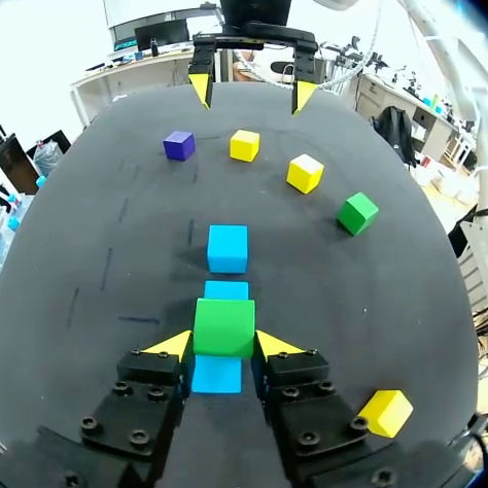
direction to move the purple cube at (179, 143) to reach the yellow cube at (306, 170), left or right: right
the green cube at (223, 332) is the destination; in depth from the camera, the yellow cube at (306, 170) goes closer
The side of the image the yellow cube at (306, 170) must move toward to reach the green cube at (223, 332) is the left.
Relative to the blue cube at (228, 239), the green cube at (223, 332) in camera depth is closer.
